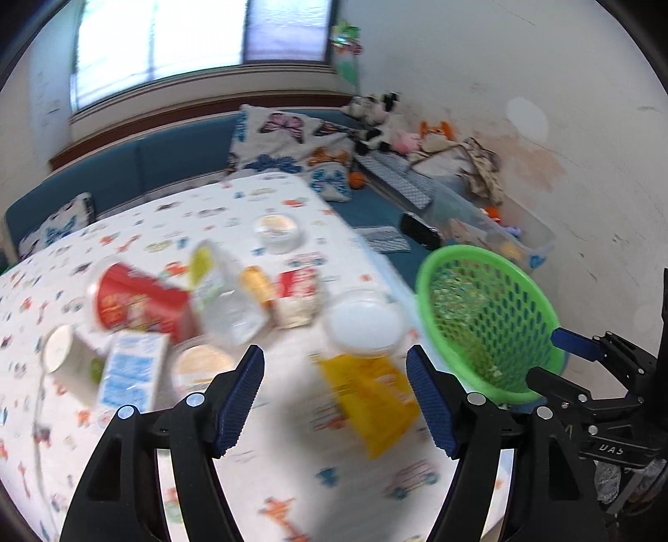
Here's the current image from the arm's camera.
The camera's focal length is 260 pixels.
- From where this photo was taken, how far away is the spot at pixel (157, 142)?
- From where the picture was taken, the spot at pixel (157, 142) is about 83.0cm away.
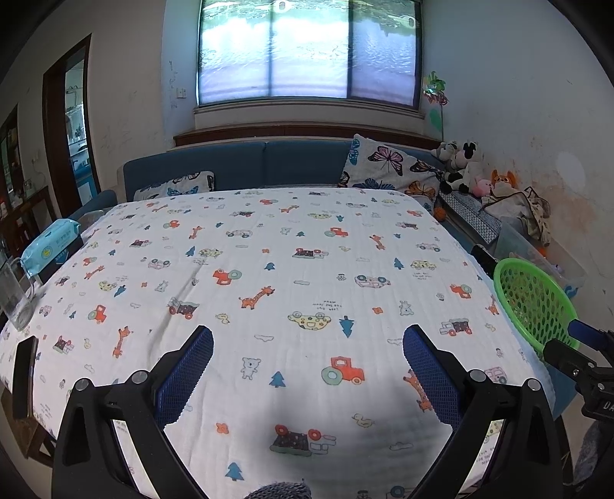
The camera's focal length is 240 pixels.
- From where this photo was taken, how far away is the spot at pixel (163, 89)?
- From where the picture was taken, the spot at pixel (163, 89) is about 106.9cm away.
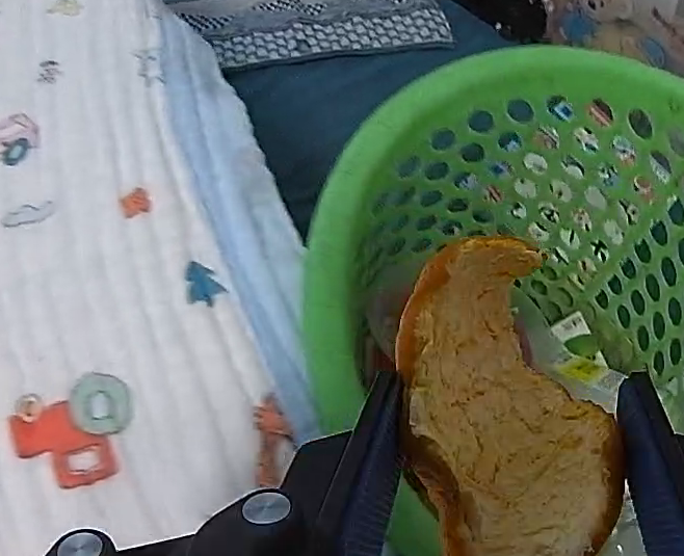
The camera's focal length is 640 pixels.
- From where this photo was taken, how far away is the spot at pixel (499, 136)?
- From where the picture was taken, the spot at pixel (499, 136) is about 29.7cm away.
